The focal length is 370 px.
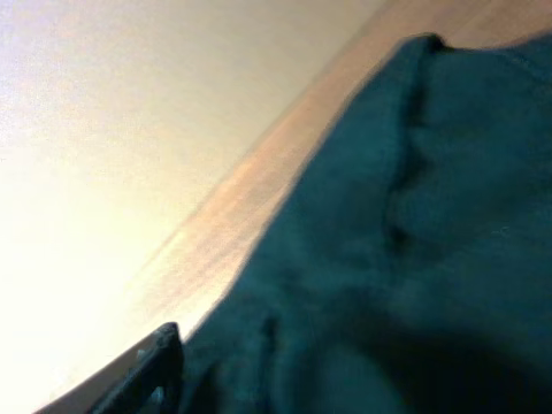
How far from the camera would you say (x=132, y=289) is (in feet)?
1.899

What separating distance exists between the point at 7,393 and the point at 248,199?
2.048 ft

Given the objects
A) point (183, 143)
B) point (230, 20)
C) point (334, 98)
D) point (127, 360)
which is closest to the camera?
point (127, 360)

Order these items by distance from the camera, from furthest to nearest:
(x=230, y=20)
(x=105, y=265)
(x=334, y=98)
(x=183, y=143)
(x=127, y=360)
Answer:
(x=105, y=265) > (x=183, y=143) > (x=334, y=98) > (x=230, y=20) > (x=127, y=360)

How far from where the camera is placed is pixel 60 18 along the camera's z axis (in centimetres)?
32.8

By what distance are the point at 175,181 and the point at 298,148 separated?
171 mm

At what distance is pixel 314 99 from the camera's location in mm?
416

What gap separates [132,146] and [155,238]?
157mm

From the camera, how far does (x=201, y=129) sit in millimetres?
438

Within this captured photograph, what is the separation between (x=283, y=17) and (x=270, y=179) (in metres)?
0.168

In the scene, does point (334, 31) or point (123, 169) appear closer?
point (334, 31)

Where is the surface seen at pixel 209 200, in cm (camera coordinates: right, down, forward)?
(-8.7, -0.8, 50.6)

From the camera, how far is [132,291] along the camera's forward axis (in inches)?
22.66

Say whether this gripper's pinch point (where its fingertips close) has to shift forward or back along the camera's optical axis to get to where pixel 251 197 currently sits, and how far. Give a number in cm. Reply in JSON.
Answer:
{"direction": "forward", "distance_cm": 34.3}

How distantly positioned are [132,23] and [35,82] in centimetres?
10.6

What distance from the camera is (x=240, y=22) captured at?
36.7 cm

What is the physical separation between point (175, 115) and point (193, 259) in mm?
178

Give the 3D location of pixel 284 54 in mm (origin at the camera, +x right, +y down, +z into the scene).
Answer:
(10, -164, 402)

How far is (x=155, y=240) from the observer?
54.3 centimetres

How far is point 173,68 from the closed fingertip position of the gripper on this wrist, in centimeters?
35.3

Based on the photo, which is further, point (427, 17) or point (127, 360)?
point (427, 17)

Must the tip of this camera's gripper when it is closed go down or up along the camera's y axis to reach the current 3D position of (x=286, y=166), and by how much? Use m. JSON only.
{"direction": "up", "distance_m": 0.079}

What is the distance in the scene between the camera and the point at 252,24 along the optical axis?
0.371 meters

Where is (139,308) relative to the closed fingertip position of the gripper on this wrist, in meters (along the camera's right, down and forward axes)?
(-0.197, 0.109, 0.444)

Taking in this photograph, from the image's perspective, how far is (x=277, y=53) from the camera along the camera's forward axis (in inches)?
15.69

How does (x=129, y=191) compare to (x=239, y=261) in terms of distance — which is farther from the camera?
(x=129, y=191)

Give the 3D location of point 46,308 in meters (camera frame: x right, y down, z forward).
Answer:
(-0.339, 0.151, 0.576)
